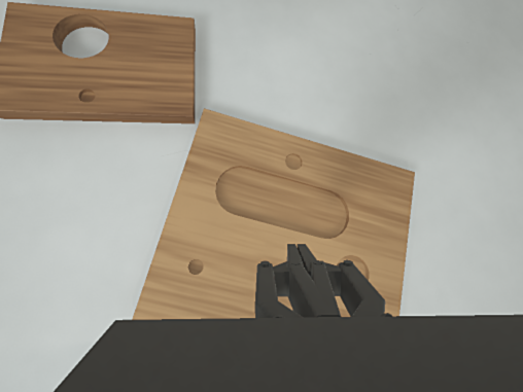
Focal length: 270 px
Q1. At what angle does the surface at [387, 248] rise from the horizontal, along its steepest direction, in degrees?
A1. 0 degrees

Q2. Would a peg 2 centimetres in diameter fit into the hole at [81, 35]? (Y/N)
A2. Y

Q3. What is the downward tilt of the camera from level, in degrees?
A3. 75 degrees

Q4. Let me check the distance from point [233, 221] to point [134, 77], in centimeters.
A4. 14 centimetres

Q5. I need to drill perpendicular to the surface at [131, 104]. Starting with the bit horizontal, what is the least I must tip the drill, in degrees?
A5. 90 degrees

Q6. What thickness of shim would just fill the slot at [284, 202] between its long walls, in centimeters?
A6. 4 centimetres

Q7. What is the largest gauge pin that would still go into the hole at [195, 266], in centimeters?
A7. 1 centimetre

